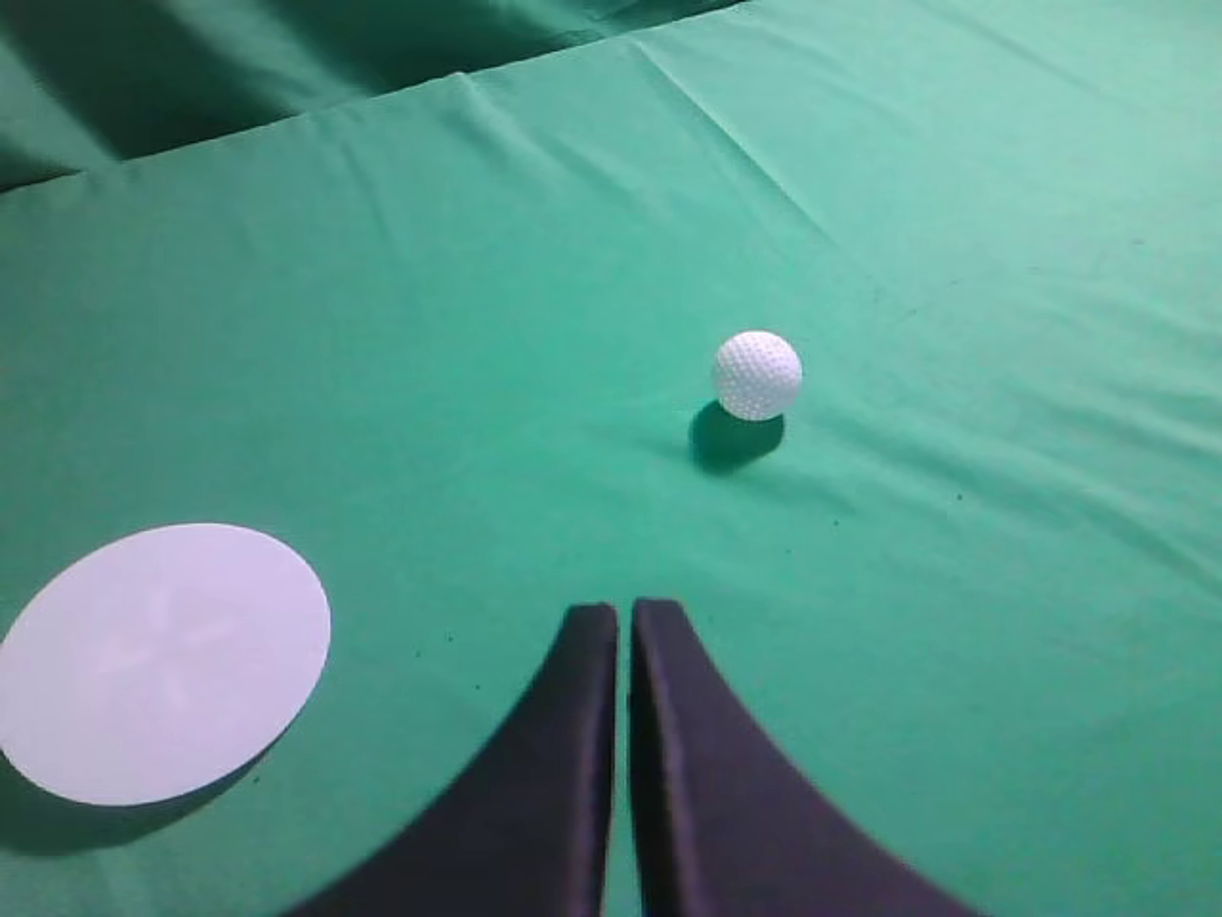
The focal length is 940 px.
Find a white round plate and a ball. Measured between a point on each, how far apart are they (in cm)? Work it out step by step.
White round plate: at (163, 660), depth ≈ 35.6 cm
Ball: at (757, 371), depth ≈ 40.2 cm
Offset in the image plane ≈ 25.7 cm
Depth offset = 40.2 - 35.6 = 4.6 cm
Distance = √(offset in the image plane² + depth offset²) = √(25.7² + 4.6²) = 26.1 cm
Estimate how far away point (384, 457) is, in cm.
43.0
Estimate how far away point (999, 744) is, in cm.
32.1
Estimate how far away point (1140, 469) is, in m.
0.397
